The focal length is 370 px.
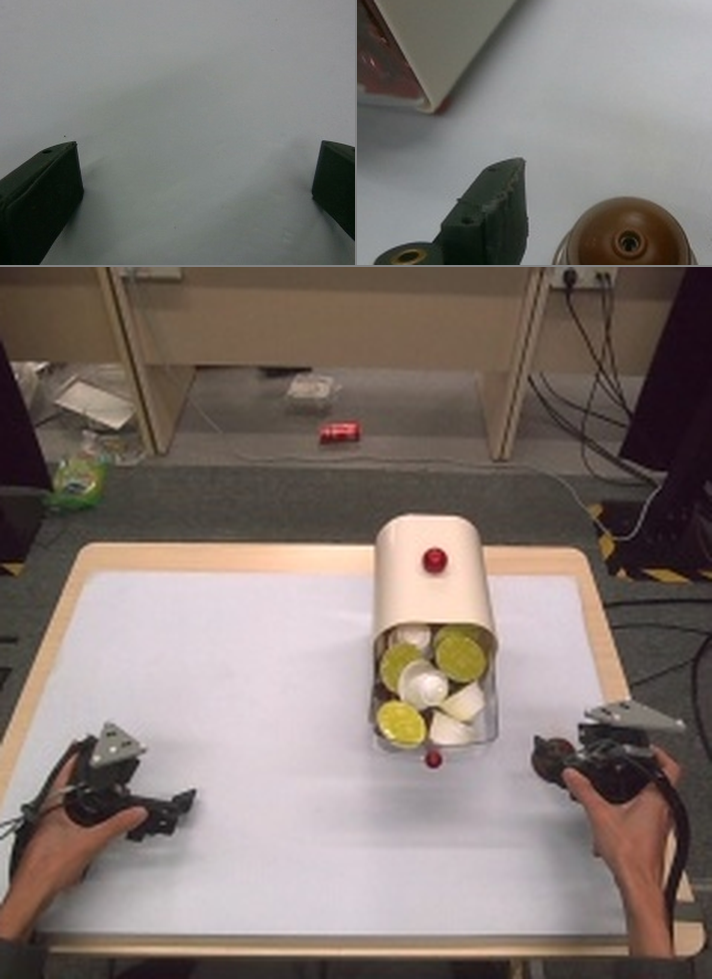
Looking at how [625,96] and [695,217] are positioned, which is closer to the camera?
[695,217]

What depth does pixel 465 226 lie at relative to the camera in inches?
2.74

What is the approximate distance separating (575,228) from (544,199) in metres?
0.042

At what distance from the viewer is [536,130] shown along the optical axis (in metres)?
0.179

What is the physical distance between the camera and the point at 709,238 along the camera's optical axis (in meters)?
0.135

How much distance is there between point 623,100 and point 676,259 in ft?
0.318

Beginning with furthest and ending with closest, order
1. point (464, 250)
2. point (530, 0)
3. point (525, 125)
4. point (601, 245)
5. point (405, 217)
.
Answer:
point (530, 0) > point (525, 125) > point (405, 217) > point (601, 245) > point (464, 250)

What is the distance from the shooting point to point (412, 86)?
0.527 feet

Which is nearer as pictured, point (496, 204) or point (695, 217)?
point (496, 204)

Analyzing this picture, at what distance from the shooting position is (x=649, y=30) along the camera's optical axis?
0.695 feet

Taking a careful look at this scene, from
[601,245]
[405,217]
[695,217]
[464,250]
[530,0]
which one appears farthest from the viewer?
[530,0]

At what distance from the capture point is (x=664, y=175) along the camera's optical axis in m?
0.154

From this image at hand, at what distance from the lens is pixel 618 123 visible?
17.4cm

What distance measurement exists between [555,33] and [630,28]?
0.143 feet

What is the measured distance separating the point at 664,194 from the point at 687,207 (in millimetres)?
11

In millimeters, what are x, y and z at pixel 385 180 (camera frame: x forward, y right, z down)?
(174, -65, 22)

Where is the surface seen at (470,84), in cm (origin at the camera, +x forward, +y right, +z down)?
(20.3, -3.2, -2.5)

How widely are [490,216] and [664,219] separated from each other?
0.202 ft

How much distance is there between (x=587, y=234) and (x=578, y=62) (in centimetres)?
11.6

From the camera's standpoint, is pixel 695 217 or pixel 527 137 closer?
pixel 695 217

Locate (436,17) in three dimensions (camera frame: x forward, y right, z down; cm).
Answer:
(15.6, -3.7, -4.5)

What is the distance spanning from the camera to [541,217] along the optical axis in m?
0.151

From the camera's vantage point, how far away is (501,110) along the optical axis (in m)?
0.190
